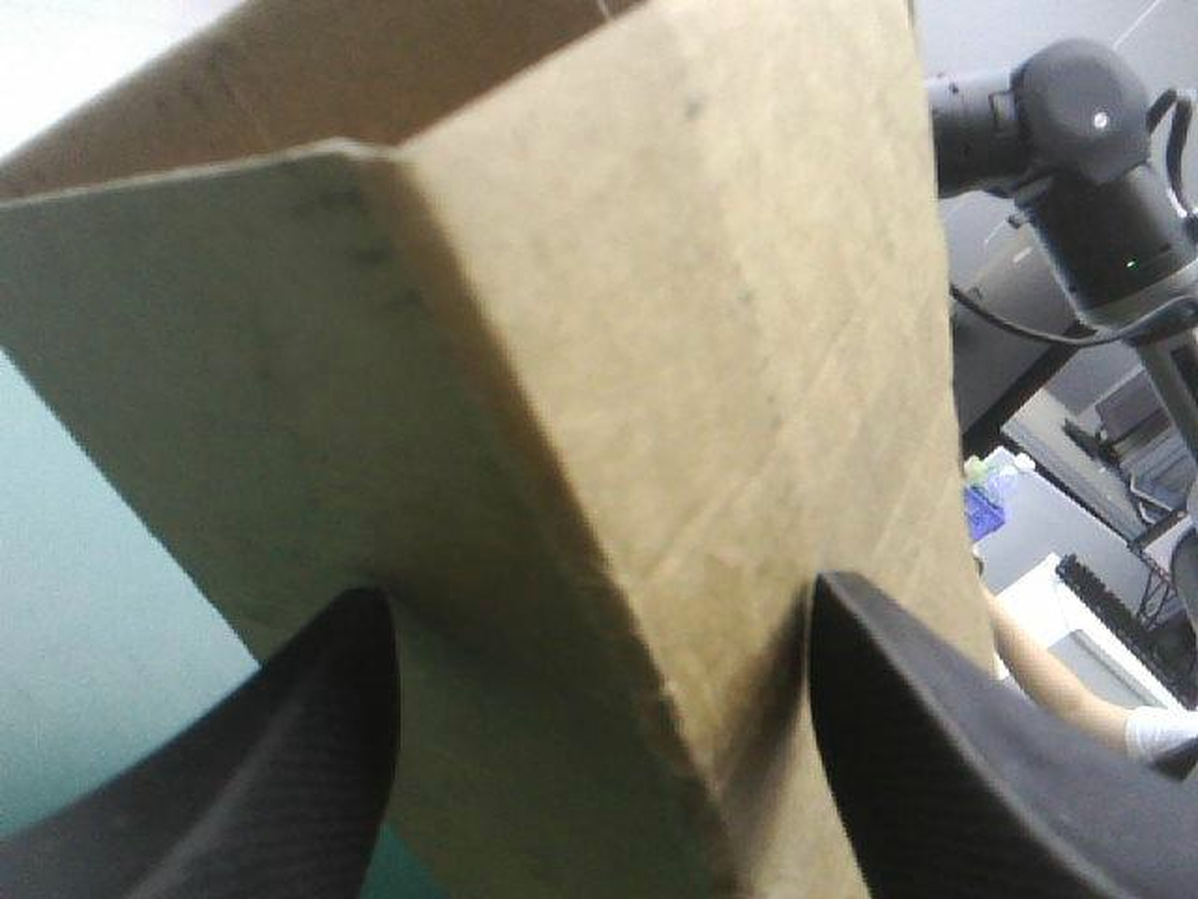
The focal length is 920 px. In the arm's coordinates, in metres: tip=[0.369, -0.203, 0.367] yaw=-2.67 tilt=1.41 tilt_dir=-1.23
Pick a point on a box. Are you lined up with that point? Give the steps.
Box: pixel (618, 375)
Going straight down, the gripper lands at: (603, 646)
Gap right in the image ≈ -0.026 m
Gap up in the image ≈ -0.008 m (measured in the arm's xy plane; from this camera angle, the point appears above the landing spot)
Image right, in the arm's axes = (cos(yaw), sin(yaw)) = (cos(-2.67), sin(-2.67)) = (-0.891, -0.454)
Image up, in the arm's axes = (-sin(yaw), cos(yaw)) = (0.454, -0.891)
Move = gap right · image right + gap up · image up = -0.026 · (-0.891, -0.454) + (-0.008) · (0.454, -0.891) = (0.020, 0.019) m
Target = tip + move = (0.369, -0.203) + (0.020, 0.019) = (0.389, -0.184) m
Distance to move = √(0.020² + 0.019²) = 0.028 m
Lined up (within 0.02 m)? 0.028 ≥ 0.02, so no
